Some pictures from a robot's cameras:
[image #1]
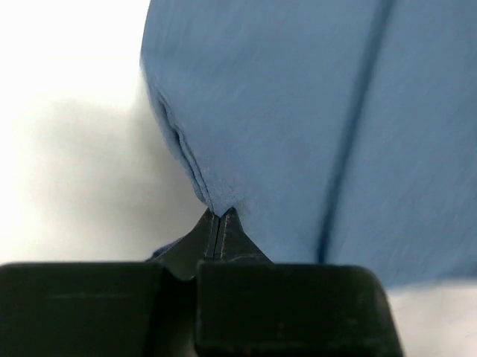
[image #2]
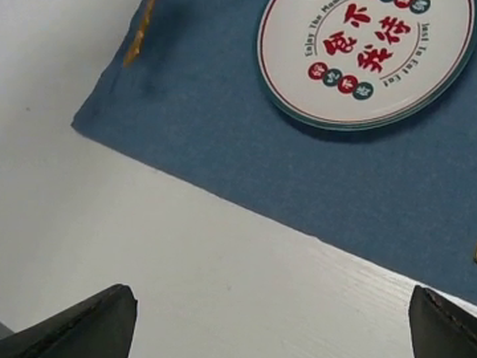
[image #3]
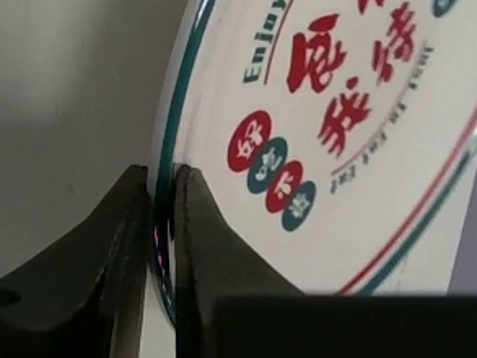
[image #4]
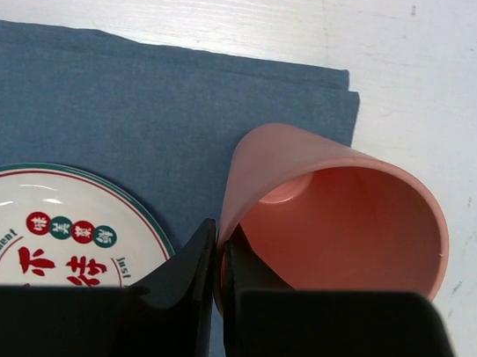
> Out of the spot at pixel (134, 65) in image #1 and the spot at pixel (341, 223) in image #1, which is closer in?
spot at pixel (134, 65) in image #1
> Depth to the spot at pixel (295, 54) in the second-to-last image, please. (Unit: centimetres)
18.7
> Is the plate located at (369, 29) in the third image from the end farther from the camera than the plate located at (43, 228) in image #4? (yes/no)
Yes.
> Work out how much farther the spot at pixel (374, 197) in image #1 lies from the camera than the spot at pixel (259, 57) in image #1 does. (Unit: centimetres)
3.3
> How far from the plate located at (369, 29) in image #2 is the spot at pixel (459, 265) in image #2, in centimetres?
23.2
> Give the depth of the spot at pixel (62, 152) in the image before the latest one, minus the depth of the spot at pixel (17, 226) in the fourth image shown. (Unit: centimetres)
-10.0
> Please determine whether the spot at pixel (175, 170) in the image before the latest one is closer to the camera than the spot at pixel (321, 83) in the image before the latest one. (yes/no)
Yes.
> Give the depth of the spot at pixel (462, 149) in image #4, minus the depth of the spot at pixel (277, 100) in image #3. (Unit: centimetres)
10.1
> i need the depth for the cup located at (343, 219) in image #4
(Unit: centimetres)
19.5
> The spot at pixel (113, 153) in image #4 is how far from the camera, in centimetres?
25.8
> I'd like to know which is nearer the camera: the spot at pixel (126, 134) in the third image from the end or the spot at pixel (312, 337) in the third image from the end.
spot at pixel (312, 337) in the third image from the end
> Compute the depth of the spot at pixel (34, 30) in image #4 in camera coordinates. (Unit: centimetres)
24.1
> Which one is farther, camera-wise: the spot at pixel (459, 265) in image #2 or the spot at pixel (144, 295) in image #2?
spot at pixel (144, 295) in image #2
